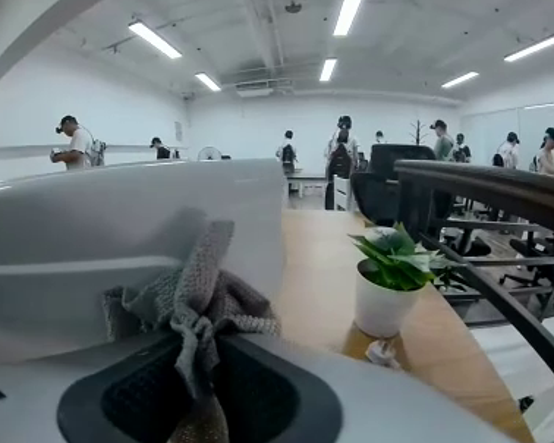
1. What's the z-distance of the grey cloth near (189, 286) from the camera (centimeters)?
8.9 cm
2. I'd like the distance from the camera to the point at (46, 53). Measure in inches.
57.9 in
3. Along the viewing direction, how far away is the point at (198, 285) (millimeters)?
91 mm
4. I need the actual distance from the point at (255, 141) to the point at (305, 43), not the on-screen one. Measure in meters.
2.597 m
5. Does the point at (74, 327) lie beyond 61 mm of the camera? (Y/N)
Y
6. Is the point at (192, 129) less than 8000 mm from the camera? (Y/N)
Y
